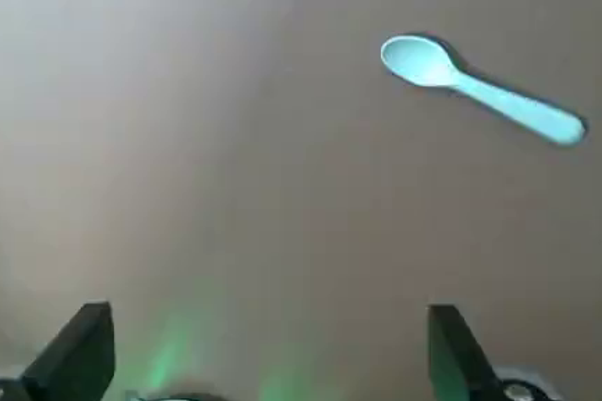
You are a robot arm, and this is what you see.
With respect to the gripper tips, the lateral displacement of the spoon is 13.4 centimetres to the right.
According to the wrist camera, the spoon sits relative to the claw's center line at 5.0 centimetres up.
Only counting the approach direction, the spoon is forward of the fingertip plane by 24.2 centimetres.
